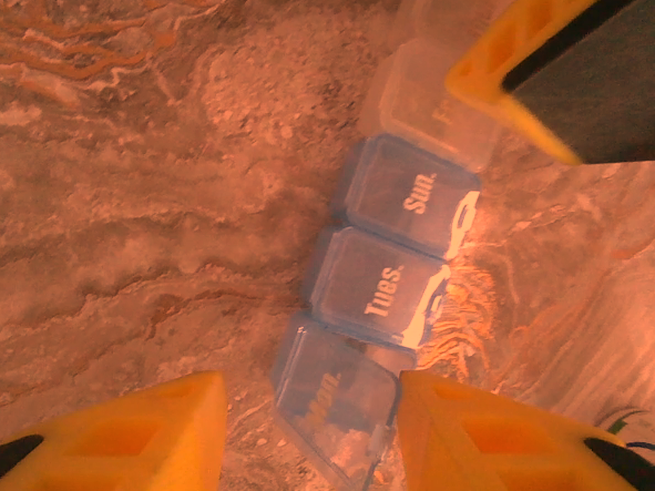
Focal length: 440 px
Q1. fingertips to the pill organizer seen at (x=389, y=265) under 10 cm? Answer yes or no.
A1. Yes.

